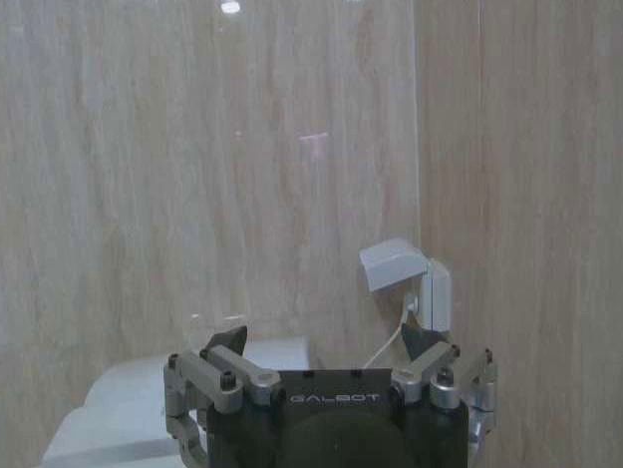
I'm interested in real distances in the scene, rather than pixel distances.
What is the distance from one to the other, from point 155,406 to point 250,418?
0.47 metres

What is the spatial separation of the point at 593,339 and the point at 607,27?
8.51 inches

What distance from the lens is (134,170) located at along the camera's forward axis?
0.70 meters

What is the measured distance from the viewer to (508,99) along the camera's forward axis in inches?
16.24

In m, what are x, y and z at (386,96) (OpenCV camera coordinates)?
(0.162, -0.223, 0.700)

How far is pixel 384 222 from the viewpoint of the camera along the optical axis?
735 millimetres

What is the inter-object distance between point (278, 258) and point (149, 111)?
36.0 cm

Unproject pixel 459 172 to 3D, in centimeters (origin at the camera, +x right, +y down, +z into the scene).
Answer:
(25.0, -7.9, 54.7)

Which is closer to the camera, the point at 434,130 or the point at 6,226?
the point at 434,130

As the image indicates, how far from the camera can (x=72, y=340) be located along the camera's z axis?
0.74m

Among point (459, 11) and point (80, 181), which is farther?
point (80, 181)

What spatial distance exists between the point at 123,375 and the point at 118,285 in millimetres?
174

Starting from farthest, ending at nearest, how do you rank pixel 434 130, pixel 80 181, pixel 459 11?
pixel 80 181 → pixel 434 130 → pixel 459 11

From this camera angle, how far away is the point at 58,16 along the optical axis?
2.165 ft

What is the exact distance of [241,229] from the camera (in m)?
0.72

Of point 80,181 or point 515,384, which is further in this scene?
point 80,181

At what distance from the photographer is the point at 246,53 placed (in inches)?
26.57

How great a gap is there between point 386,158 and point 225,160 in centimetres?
35.1

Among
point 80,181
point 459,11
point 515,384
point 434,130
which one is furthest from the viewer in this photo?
point 80,181

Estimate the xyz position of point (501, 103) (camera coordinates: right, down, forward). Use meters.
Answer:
(0.252, -0.130, 0.426)

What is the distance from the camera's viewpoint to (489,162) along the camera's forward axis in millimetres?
460

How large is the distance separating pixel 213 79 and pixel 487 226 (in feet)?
1.83

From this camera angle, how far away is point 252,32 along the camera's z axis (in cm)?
67.1
